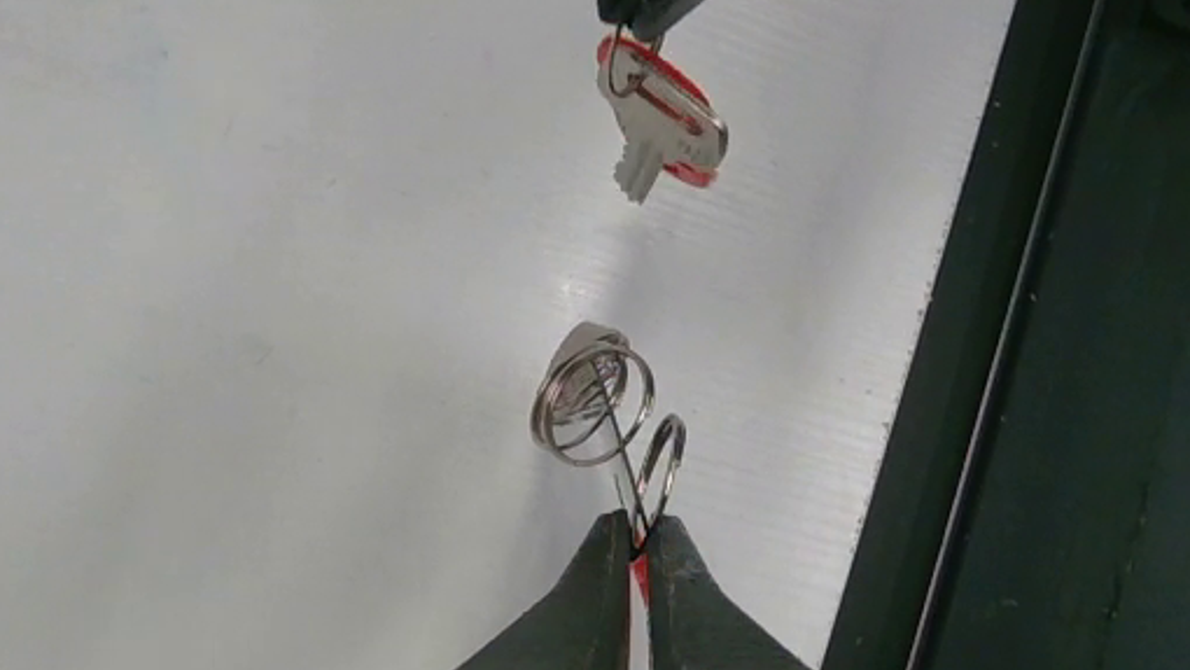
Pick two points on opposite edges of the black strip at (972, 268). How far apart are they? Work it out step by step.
Real span ≈ 2.9 cm
Edge pixels: (943, 260), (1015, 281)
Span in pixels = √((1015 - 943)² + (281 - 260)²) = 75 px
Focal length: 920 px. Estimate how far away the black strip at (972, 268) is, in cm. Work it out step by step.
Depth = focal length × real span / span in pixels = 920 × 2.9 / 75 = 35.6 cm
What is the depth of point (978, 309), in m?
0.35
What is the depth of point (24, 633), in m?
0.31
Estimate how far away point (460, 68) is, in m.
0.34
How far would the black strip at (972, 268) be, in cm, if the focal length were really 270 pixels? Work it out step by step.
Depth = focal length × real span / span in pixels = 270 × 2.9 / 75 = 10.4 cm
